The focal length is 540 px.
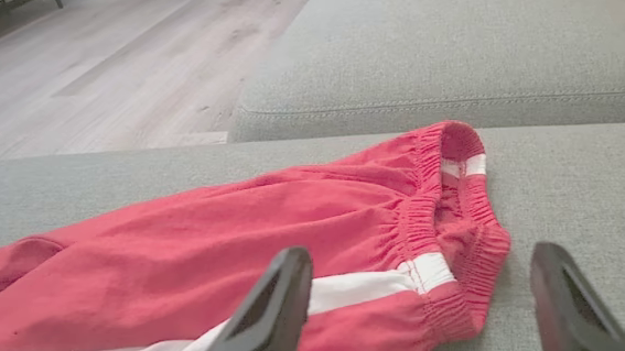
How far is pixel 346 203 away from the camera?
11.08 inches

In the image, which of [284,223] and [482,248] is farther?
[284,223]

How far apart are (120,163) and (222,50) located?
5.077 feet

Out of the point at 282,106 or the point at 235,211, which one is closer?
the point at 235,211

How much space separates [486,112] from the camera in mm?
551

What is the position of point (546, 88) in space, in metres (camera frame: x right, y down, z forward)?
(0.240, -0.092, 0.537)

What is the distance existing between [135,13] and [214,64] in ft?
3.33

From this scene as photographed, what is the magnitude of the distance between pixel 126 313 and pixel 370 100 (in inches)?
15.54

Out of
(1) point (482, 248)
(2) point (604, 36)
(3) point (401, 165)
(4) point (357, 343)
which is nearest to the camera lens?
(4) point (357, 343)

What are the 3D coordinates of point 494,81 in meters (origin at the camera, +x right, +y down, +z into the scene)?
(0.191, -0.100, 0.557)

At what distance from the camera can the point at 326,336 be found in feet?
0.74

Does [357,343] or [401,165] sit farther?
[401,165]

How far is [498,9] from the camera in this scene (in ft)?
2.22

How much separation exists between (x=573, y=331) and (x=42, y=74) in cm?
224.2

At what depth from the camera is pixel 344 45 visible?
2.222 ft

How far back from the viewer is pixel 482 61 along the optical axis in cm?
58.2

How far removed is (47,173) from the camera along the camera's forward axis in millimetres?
495

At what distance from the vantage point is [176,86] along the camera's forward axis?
5.689ft

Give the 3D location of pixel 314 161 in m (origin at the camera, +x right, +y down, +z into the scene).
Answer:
(0.003, -0.010, 0.418)

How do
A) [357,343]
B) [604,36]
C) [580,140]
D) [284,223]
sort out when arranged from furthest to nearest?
[604,36] → [580,140] → [284,223] → [357,343]

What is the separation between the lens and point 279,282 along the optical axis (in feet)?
0.32

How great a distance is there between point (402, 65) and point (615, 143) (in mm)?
289

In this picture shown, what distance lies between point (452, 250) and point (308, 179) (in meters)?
0.10
